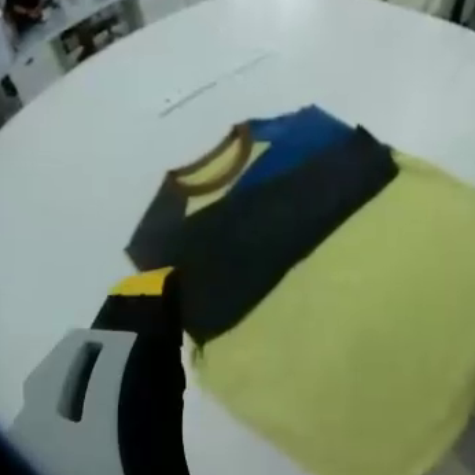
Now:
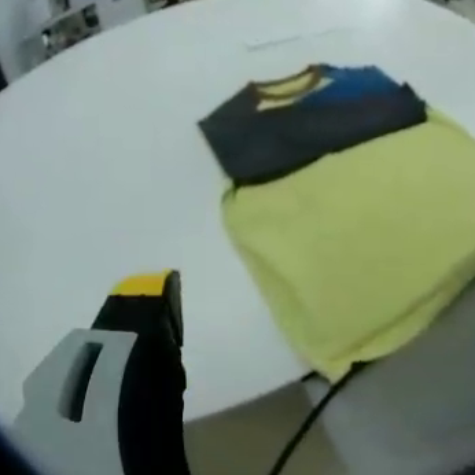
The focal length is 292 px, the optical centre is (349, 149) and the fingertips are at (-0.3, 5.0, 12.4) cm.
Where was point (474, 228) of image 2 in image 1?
out of view
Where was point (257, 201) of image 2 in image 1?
[231, 357]
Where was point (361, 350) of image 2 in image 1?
[408, 472]
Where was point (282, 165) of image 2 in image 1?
[243, 299]
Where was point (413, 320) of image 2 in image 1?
[451, 426]
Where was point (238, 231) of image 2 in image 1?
[227, 397]
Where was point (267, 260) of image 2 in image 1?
[273, 423]
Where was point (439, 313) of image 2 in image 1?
[474, 410]
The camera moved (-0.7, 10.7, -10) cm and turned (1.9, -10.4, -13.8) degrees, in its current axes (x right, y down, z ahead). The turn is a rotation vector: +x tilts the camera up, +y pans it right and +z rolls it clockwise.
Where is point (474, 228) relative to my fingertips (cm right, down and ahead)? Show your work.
Same point in image 1: out of view, so can't triangulate
Estimated depth ≈ 30.7 cm
Right of the camera ≈ 14.4 cm
Down from the camera ≈ 9.1 cm
Offset = (right, down, depth) − fingertips = (14.4, 9.1, 30.7) − (-0.3, 5.0, 12.4) = (14.7, 4.1, 18.3) cm
Would closing now pinch that exact spot? no
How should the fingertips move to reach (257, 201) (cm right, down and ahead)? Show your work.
Same point in image 1: (231, 357)
Lens distortion: too large to triangulate
Estimated depth ≈ 30.7 cm
Right of the camera ≈ -10.2 cm
Down from the camera ≈ 5.7 cm
Offset = (right, down, depth) − fingertips = (-10.2, 5.7, 30.7) − (-0.3, 5.0, 12.4) = (-9.9, 0.7, 18.3) cm
Would closing now pinch that exact spot? no
